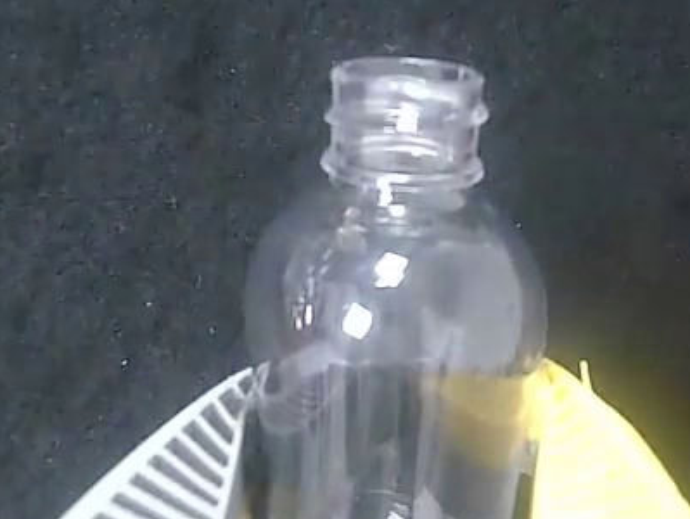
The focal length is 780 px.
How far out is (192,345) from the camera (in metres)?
0.178

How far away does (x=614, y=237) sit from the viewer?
0.185 m

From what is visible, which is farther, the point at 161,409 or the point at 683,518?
the point at 161,409

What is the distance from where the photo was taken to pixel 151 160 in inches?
7.32

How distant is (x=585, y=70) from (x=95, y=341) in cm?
13.3

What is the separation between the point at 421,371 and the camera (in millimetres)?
101

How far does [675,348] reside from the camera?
0.180 m

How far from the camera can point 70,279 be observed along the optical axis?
180 millimetres

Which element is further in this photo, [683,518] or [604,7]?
[604,7]

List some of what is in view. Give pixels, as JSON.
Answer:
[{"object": "uncapped bottle", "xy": [403, 201]}]

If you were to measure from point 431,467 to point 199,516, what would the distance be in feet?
0.097

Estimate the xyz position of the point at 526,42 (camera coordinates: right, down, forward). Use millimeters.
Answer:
(45, -54, 195)

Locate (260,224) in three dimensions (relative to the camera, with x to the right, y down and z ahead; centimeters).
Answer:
(-2.0, -0.8, 18.4)

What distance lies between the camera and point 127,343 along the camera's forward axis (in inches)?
6.99

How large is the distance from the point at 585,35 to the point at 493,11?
24 mm

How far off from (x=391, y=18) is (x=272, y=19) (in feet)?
0.095

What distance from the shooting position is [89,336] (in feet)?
0.582
